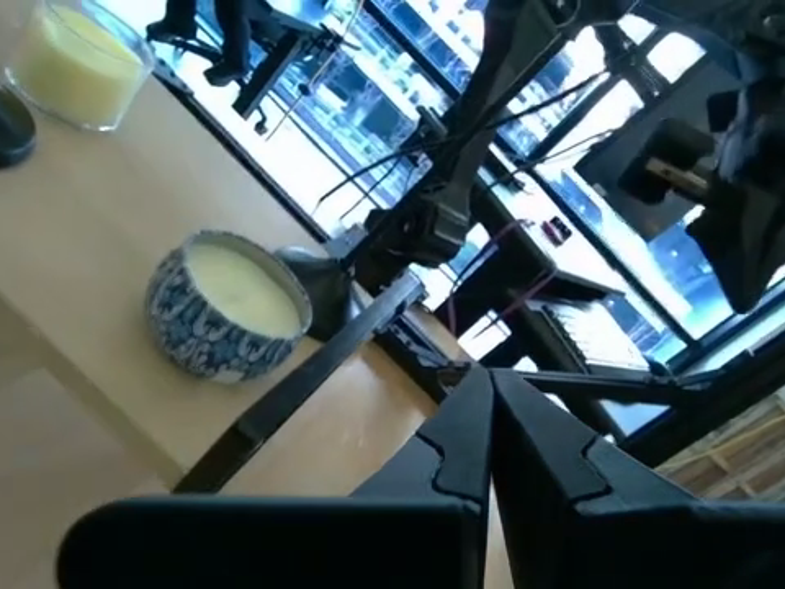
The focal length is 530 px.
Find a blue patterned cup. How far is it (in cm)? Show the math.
Pixel: (215, 341)
Edges: (169, 254), (279, 363)
Size in pixels = √((279 − 169)² + (363 − 254)²) = 155 px
Physical size ≈ 5.8 cm
Depth = focal length × physical size / size in pixels = 530 × 5.8 / 155 = 19.8 cm
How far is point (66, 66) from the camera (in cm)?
23.7
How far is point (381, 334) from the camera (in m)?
0.62
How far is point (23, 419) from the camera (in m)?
0.29
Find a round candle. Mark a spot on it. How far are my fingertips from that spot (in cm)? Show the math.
Where the fingertips would meet: at (485, 392), depth ≈ 11.0 cm
Round candle: at (244, 293), depth ≈ 21.6 cm
Forward = object depth − fingertip depth = 21.6 − 11.0 = 10.6 cm
Right of the fingertips ≈ -8.9 cm
Down from the fingertips ≈ -2.1 cm
Total distance = √(forward² + right² + down²) = √(10.6² + (-8.9)² + (-2.1)²) = 14.0 cm
